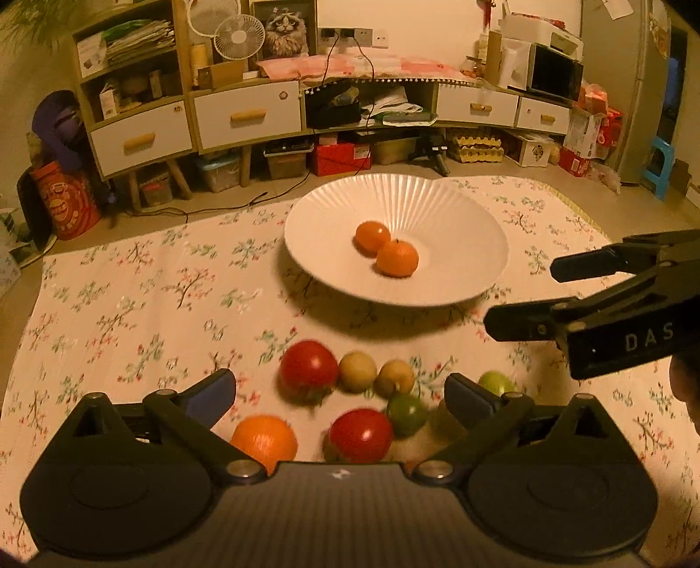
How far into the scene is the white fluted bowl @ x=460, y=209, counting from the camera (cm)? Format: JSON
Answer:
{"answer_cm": 33.1}
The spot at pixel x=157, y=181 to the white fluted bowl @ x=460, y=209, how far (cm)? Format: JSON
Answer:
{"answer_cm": 113.0}
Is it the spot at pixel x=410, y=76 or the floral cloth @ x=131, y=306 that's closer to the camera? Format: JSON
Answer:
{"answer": "floral cloth @ x=131, y=306"}
